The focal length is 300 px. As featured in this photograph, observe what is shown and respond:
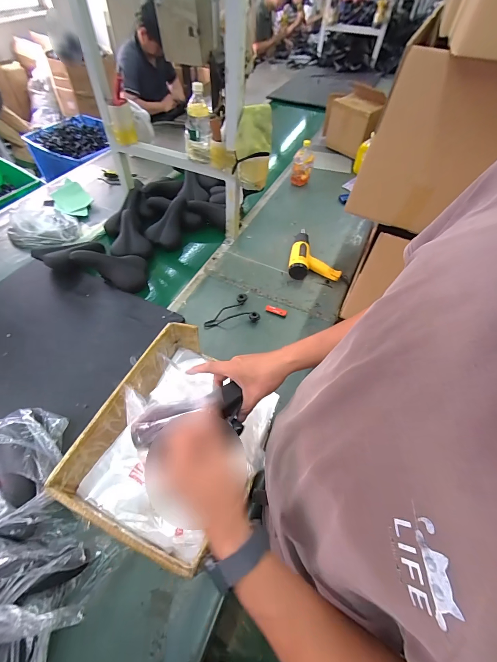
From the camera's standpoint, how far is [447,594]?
17.3cm

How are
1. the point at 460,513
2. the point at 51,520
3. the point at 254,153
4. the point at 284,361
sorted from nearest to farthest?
the point at 460,513 → the point at 284,361 → the point at 51,520 → the point at 254,153

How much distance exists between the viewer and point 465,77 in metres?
0.52

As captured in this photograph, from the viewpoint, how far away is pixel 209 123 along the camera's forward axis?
0.96m

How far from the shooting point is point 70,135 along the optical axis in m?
1.96

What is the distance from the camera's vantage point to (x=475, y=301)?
20.3 centimetres

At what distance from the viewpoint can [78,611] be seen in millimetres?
465

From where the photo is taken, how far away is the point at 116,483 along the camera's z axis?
642 mm

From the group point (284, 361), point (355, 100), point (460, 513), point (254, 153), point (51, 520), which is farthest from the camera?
point (355, 100)

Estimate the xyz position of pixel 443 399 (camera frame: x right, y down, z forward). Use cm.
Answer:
(11.8, 4.0, 19.4)

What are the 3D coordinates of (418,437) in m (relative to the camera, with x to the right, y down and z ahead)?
(0.106, 0.066, 0.201)

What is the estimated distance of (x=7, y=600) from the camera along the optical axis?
17.82 inches

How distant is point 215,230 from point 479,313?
1298 mm

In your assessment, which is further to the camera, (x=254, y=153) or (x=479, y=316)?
(x=254, y=153)

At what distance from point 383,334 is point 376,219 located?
646mm

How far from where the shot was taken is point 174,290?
156.7cm

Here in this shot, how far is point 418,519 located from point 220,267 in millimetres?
1054

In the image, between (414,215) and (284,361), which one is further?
(414,215)

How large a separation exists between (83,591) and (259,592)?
0.47 meters

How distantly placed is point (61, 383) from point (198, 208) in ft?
2.87

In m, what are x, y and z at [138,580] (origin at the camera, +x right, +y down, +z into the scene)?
(-0.228, 0.500, 0.623)

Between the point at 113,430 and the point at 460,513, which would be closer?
the point at 460,513

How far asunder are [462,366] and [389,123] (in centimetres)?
65.2
